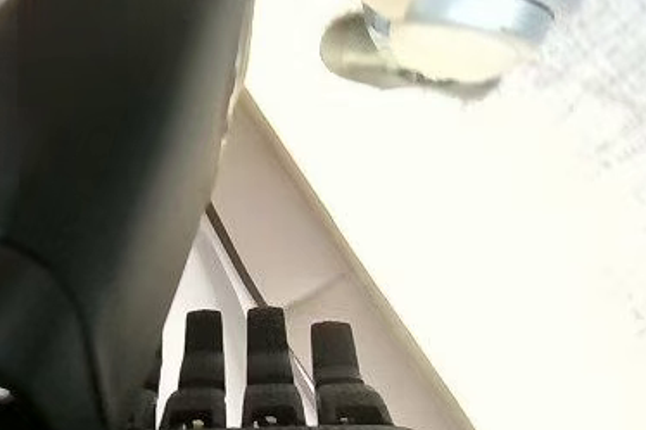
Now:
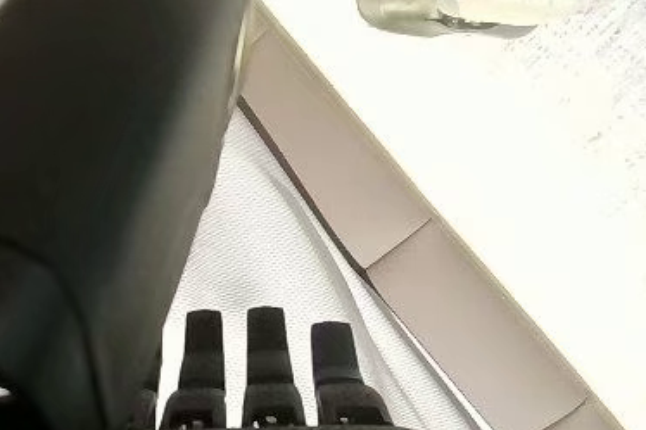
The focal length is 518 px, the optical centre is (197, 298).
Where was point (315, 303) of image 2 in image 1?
hidden
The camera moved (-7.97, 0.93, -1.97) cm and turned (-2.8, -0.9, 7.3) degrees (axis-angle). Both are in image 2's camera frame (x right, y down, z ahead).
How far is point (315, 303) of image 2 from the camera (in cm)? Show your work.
Match in image 1: hidden, so can't triangulate
Estimated depth ≈ 43.4 cm
